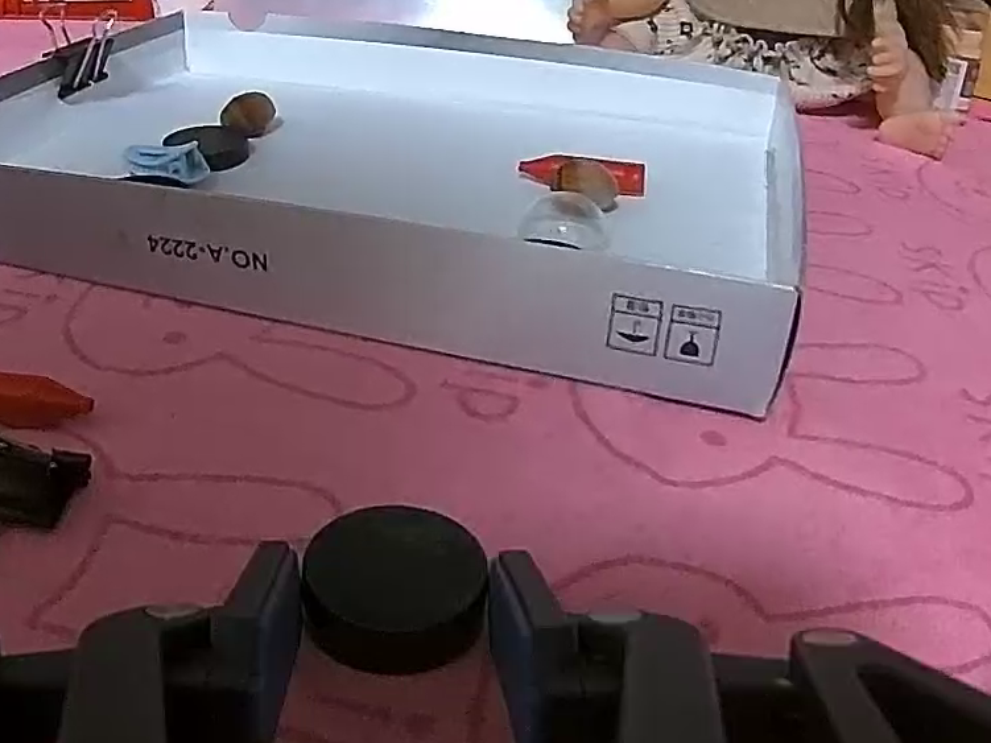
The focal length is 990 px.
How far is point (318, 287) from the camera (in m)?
0.257
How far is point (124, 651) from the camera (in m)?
0.085
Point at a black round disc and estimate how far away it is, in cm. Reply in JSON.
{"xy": [395, 603], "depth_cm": 13.7}
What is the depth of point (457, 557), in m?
0.144
